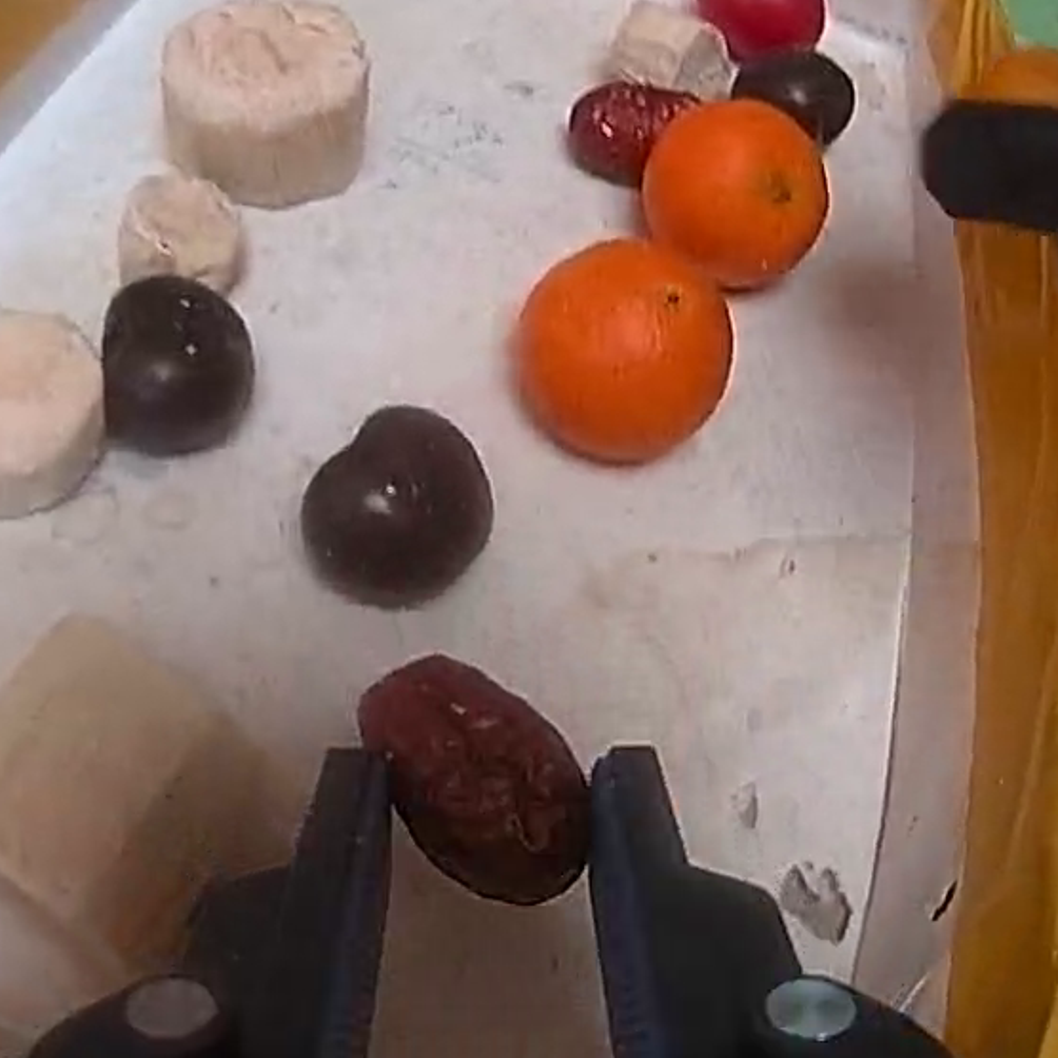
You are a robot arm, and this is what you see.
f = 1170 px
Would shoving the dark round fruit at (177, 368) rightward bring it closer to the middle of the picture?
yes
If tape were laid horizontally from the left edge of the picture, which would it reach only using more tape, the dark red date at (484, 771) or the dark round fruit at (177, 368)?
the dark red date
